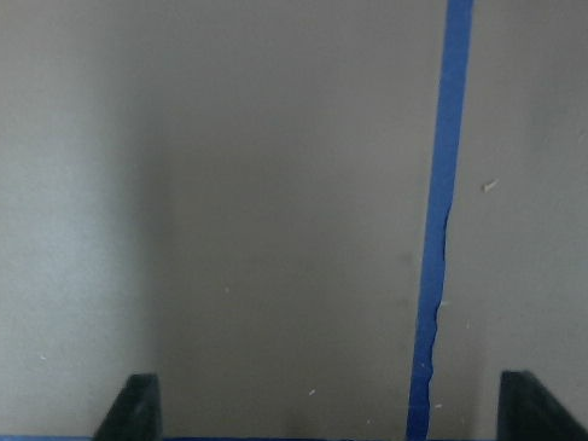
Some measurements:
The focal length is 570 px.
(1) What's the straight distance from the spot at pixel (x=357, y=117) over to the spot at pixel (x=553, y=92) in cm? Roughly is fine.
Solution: 8 centimetres
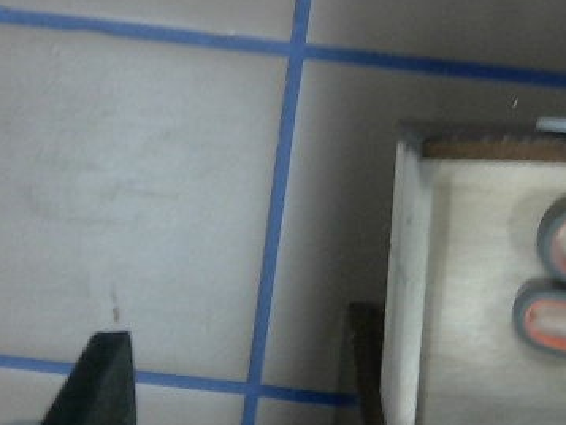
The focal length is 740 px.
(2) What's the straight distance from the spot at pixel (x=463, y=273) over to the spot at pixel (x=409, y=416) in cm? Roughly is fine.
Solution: 7 centimetres
